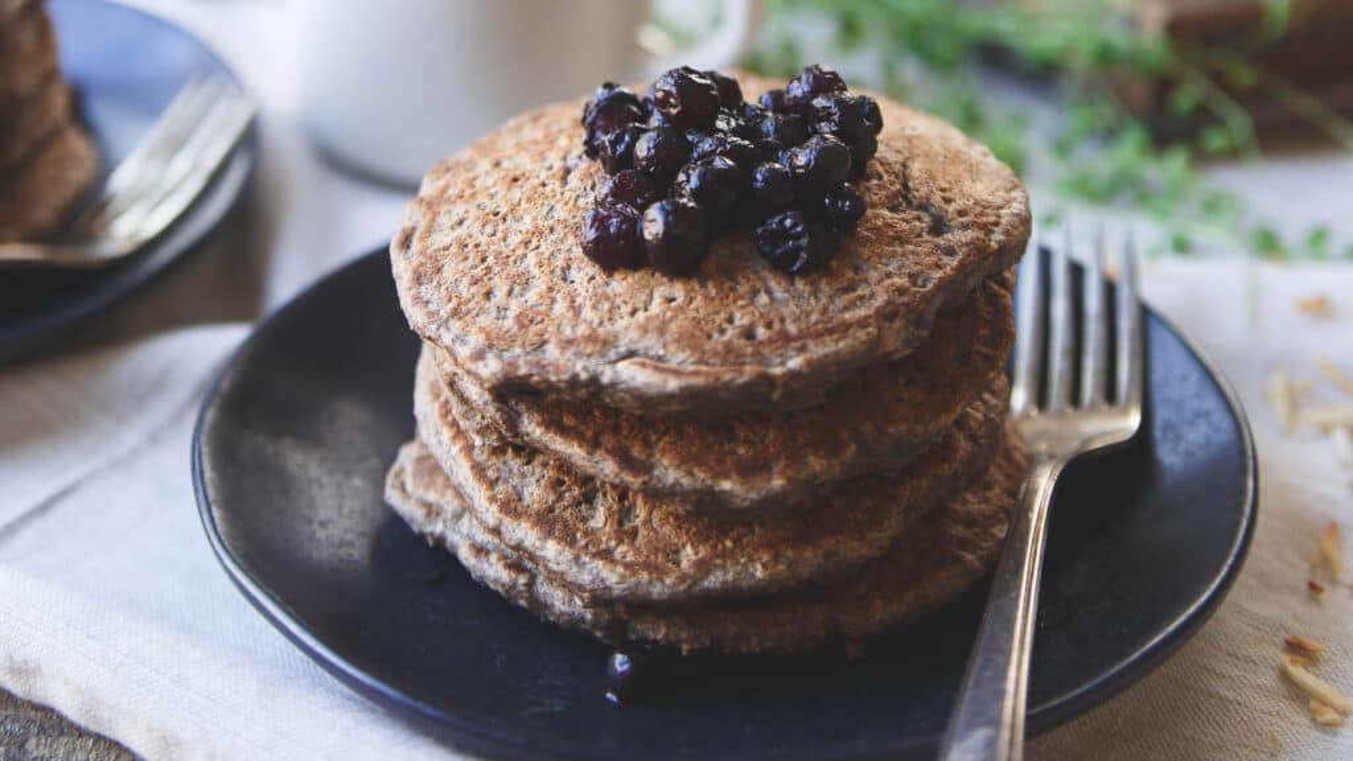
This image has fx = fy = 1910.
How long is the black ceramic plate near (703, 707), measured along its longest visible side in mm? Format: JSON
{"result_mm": 194}
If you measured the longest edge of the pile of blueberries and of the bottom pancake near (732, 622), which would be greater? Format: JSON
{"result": "bottom pancake"}
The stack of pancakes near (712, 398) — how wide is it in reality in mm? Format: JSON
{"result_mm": 110}
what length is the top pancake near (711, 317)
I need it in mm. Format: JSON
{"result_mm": 114}
